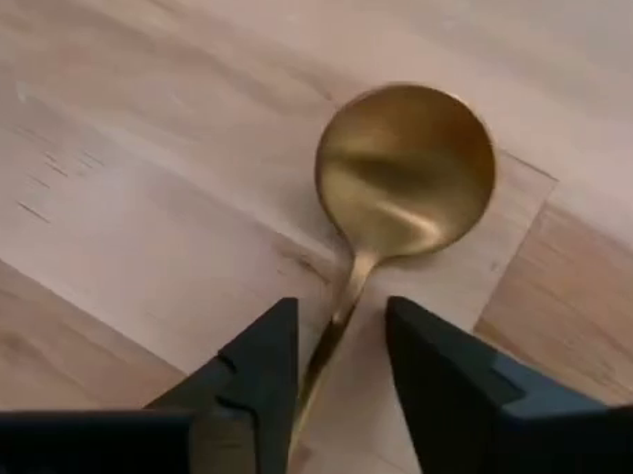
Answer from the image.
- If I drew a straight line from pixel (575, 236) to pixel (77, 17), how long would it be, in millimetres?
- Estimated: 140 mm.
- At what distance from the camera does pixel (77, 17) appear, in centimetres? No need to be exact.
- 12 cm.
